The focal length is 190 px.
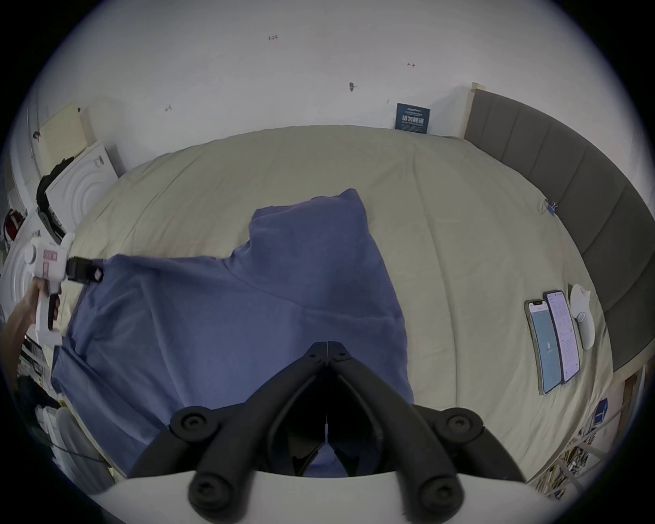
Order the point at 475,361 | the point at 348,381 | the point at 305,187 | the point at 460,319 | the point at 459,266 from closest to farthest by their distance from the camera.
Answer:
1. the point at 348,381
2. the point at 475,361
3. the point at 460,319
4. the point at 459,266
5. the point at 305,187

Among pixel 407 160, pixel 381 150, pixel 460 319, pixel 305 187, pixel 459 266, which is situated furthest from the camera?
pixel 381 150

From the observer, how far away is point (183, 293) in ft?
0.65

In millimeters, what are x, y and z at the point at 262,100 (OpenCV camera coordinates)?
(-306, -758, 665)

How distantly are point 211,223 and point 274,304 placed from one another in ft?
0.65

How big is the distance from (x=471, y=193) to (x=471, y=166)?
204 mm

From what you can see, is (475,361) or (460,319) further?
(460,319)

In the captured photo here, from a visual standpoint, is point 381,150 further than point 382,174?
Yes

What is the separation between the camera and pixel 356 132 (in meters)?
0.58

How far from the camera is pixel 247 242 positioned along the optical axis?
0.24 meters

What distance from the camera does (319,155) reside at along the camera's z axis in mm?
440

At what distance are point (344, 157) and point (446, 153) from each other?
0.36 metres

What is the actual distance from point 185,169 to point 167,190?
13.8 cm

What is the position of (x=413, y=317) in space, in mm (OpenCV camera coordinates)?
(91, 59, 188)

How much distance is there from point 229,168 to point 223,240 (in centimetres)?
28.9

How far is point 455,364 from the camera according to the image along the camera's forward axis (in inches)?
6.02

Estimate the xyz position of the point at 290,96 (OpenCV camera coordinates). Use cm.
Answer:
(-17.0, -76.1, 66.2)

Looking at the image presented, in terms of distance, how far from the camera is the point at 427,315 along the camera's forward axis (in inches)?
7.41

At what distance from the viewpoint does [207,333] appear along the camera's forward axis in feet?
0.57

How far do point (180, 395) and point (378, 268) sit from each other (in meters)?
0.26

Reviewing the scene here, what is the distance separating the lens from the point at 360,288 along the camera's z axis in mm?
200

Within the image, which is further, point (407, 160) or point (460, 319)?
point (407, 160)

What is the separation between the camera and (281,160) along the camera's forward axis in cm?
42.8
